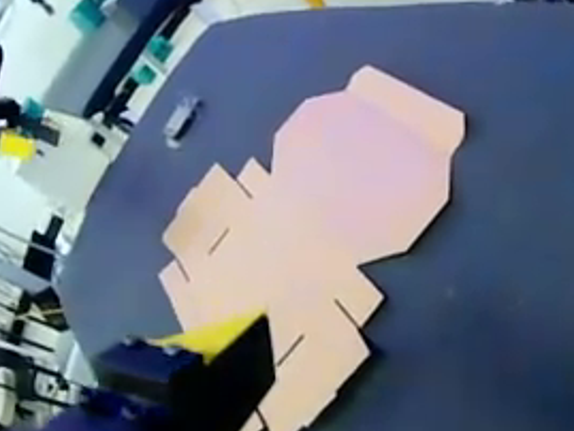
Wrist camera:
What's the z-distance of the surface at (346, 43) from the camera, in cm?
That's 59.0cm.
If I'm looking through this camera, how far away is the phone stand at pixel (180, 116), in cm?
77.9cm, roughly.
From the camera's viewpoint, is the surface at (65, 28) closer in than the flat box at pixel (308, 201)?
No.
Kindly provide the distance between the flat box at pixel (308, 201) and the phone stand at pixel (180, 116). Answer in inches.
Somewhere around 15.3in.
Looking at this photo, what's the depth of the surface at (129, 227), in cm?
The surface at (129, 227) sits about 76.2cm away.
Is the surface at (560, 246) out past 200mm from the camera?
Yes.
